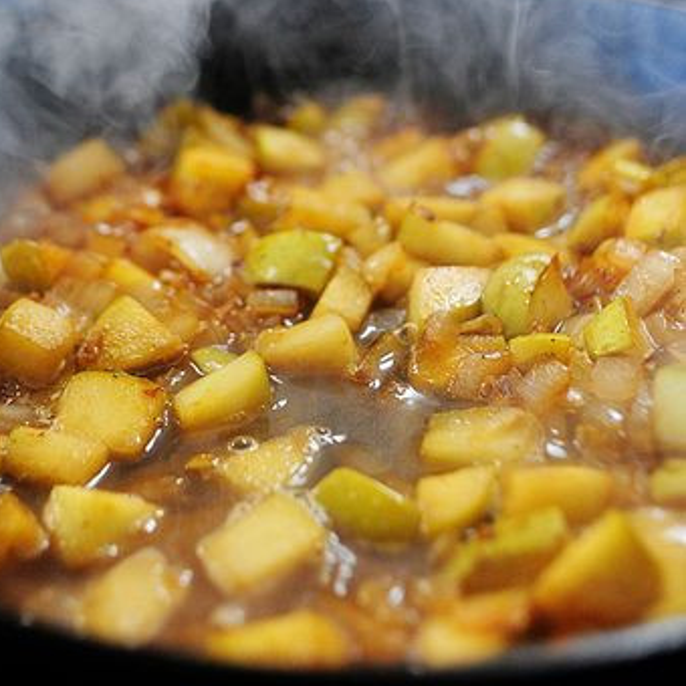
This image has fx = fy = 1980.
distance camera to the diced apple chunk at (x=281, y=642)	317 millimeters
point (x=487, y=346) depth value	406 millimeters
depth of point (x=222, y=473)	379 millimeters
